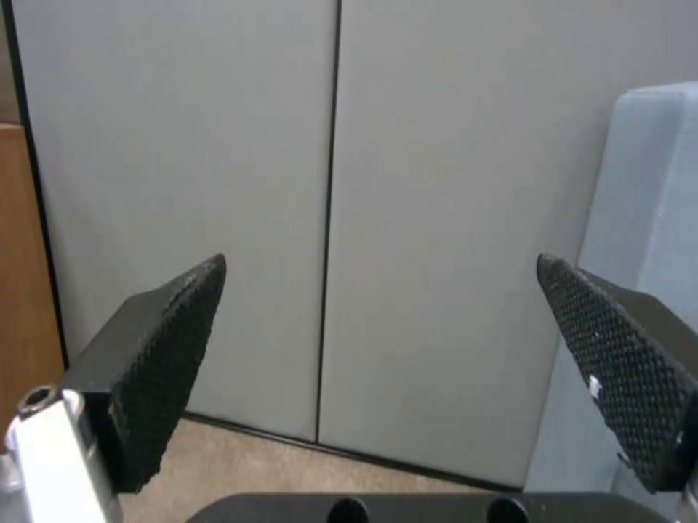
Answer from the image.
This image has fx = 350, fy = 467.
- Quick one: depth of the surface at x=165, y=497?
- 59.8 cm
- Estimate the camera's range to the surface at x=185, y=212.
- 60.9 cm
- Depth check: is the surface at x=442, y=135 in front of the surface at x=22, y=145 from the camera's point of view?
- yes
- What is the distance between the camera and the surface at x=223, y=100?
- 54.0 cm
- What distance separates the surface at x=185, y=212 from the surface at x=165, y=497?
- 36.8 cm
